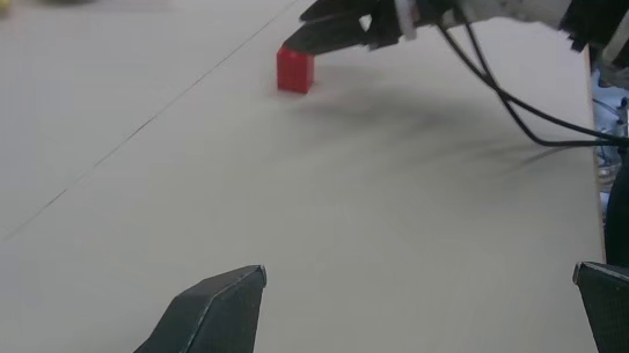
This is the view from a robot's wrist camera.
[request] Tell me if the red cube is wider than 0.6 in. (Y/N)
[reply] Y
